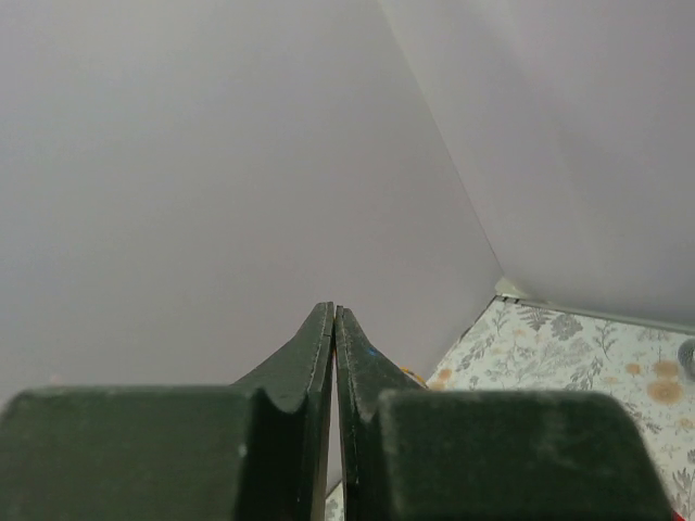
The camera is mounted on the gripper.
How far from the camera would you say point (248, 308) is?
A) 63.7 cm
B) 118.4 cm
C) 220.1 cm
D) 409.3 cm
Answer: A
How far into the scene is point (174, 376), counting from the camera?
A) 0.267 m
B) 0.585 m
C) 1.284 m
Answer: B
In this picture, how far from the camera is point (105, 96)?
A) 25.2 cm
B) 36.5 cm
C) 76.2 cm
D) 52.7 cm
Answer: D
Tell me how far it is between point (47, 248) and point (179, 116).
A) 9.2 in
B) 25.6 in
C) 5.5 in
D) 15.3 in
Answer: A
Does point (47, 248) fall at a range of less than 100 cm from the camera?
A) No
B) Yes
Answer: B
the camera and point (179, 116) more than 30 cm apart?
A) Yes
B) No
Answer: A
